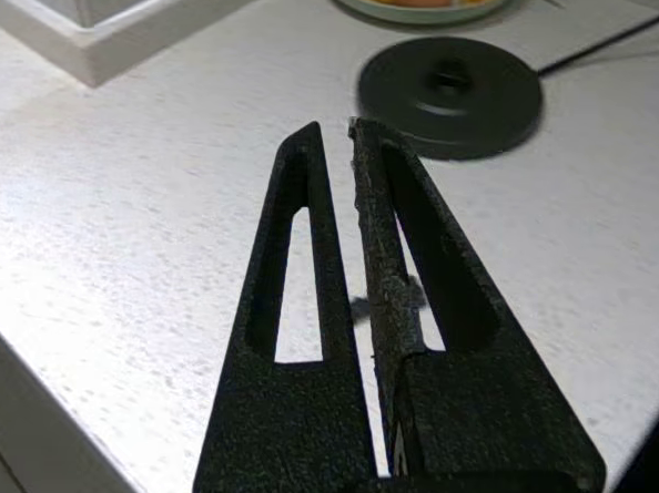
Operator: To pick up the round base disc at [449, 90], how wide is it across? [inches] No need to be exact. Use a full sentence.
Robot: The physical width of the round base disc at [449, 90] comes out to 5 in.
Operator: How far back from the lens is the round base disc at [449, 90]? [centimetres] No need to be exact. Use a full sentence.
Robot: Seen from the camera, the round base disc at [449, 90] lies at a depth of 53 cm.
